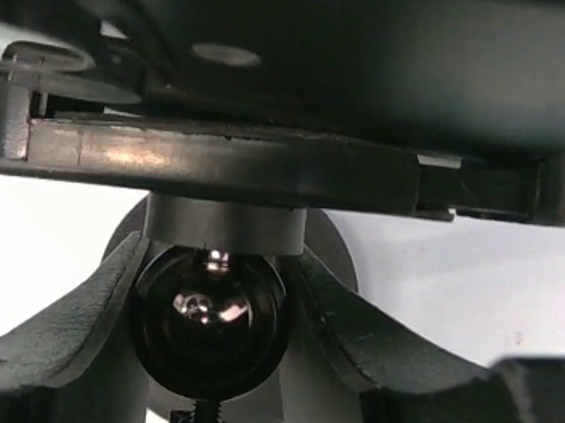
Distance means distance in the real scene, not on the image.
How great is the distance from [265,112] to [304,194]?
0.047 ft

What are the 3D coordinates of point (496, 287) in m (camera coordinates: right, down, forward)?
(0.092, 0.033, 0.284)

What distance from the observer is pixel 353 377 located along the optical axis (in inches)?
2.78

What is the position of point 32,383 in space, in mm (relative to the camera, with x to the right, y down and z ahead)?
(-26, 18, 64)

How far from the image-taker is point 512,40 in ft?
0.220

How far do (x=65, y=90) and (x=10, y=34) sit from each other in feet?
0.081

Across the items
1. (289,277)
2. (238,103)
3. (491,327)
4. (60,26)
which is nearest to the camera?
(60,26)

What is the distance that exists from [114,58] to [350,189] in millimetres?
44

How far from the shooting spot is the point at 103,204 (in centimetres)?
28.7

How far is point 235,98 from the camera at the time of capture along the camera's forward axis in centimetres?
9.3

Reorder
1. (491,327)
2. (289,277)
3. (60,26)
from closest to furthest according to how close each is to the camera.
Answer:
(60,26), (289,277), (491,327)

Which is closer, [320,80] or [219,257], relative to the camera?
[320,80]

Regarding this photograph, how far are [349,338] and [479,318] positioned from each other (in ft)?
0.701

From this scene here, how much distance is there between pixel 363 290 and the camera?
285mm

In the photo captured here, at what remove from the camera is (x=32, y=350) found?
0.078m

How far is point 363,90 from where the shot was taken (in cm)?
8.6

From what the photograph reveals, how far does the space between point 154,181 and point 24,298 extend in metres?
0.217

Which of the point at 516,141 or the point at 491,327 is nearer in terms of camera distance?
the point at 516,141

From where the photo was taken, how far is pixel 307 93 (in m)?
0.088

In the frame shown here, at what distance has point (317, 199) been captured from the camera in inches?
4.00

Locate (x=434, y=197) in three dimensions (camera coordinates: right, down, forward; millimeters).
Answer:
(27, -3, 114)

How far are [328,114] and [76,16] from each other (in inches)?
1.68
